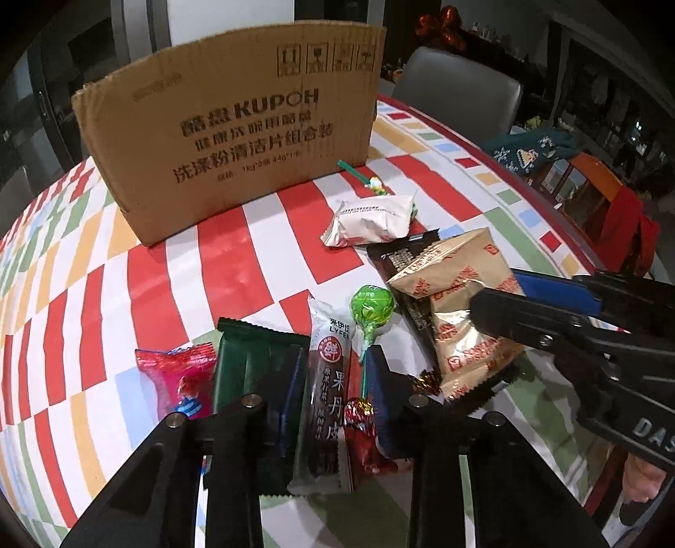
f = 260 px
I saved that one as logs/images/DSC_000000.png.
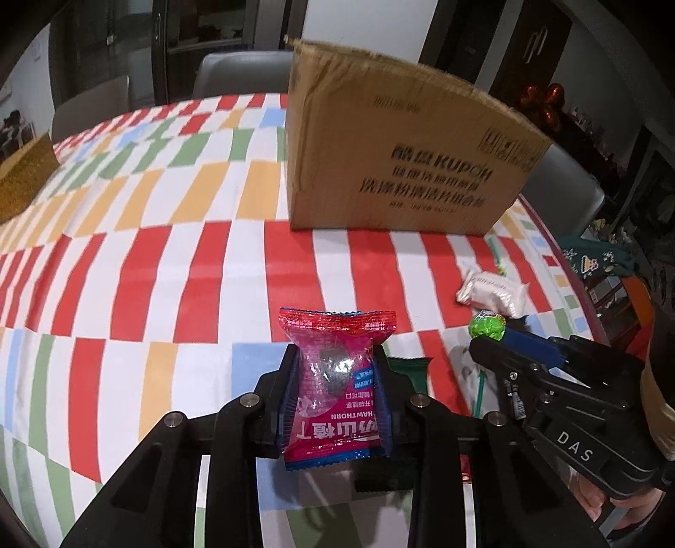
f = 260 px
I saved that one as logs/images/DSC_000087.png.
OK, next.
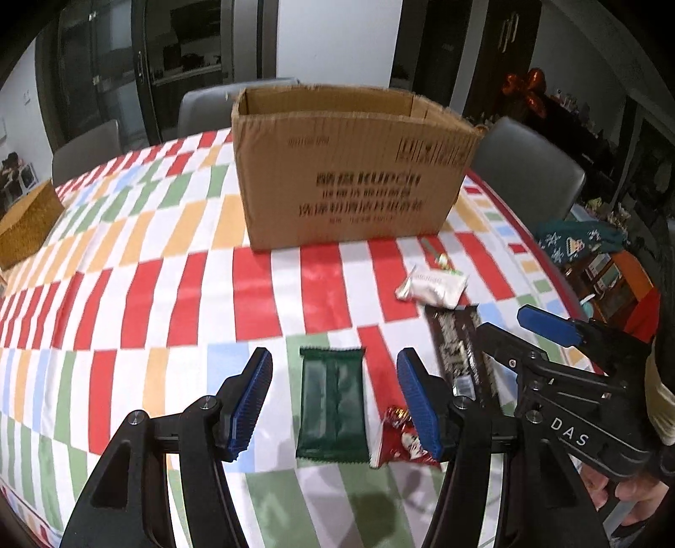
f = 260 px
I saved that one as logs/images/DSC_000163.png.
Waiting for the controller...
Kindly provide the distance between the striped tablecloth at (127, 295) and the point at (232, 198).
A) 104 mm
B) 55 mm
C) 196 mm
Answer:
C)
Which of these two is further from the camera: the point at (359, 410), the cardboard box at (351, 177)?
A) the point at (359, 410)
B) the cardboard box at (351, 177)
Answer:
B)
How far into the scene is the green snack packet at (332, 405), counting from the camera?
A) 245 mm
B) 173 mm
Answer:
B)
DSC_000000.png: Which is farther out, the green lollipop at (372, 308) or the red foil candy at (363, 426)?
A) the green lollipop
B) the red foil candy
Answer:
A)
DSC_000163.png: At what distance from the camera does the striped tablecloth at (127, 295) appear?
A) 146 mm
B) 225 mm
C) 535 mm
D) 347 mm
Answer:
B)
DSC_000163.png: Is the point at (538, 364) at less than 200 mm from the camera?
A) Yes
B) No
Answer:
A)
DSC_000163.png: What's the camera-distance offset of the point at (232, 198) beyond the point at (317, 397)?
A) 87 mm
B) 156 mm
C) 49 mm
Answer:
B)
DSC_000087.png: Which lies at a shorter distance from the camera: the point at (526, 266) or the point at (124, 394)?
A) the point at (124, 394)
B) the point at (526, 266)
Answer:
A)
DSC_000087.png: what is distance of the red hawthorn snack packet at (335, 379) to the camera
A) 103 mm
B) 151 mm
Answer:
A)
